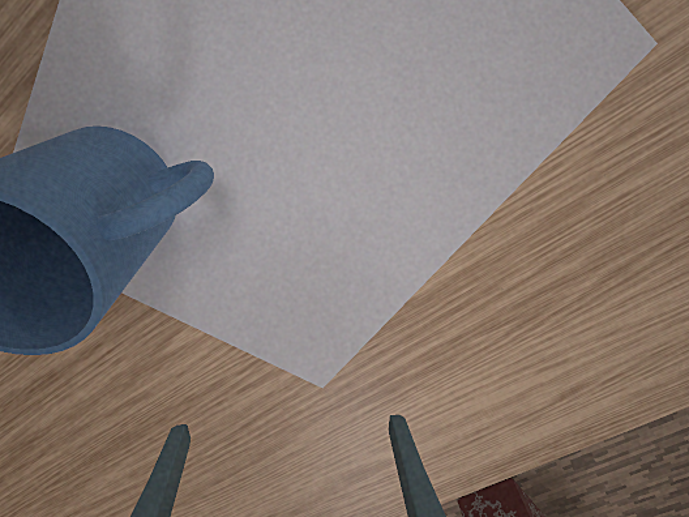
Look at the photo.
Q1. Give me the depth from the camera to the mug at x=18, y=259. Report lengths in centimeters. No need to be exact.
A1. Looks like 17cm.

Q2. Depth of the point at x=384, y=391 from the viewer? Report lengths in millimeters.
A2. I'd estimate 301mm.

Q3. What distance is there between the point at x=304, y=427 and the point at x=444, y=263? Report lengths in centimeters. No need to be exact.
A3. Approximately 18cm.

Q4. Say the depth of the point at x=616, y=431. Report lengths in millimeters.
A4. Close to 345mm.

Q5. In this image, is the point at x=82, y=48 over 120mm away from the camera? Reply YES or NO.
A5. YES

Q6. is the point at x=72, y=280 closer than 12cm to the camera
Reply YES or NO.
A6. NO

